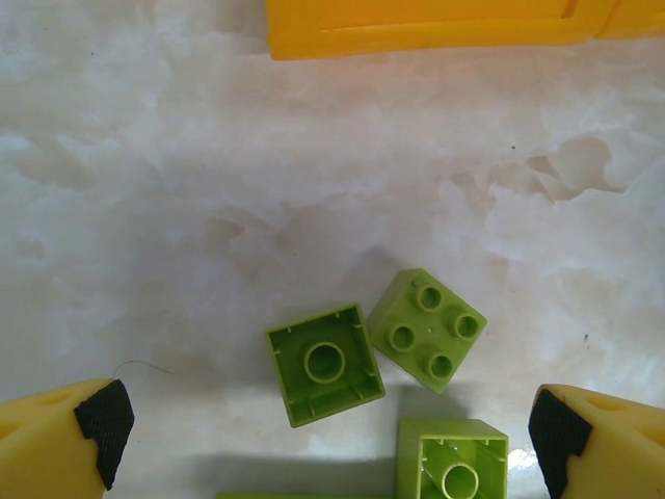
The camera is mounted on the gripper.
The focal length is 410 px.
Please tell me the depth of the spot at pixel <289, 427> as seen from the camera. Measure in metres. A rough figure will do. Number only.
=> 0.15
How far away does the table located at <187, 187> sit from the point where this was shot in metres? A rough figure will do. Number only.
=> 0.15
The spot at pixel <298, 77> is further than the studded square located at <427, 330> by how much in metres? A rough figure will do. Number only.
=> 0.02
I want to know how far the upturned square located at <324, 363> is from the camera. Measure in metres. A rough figure will do. Number only.
=> 0.14
Check whether the distance from the camera to the spot at pixel <373, 384> exceeds 0.24 metres.
=> no
Farther one, the spot at pixel <88, 149> or the spot at pixel <319, 18>?
=> spot at pixel <88, 149>
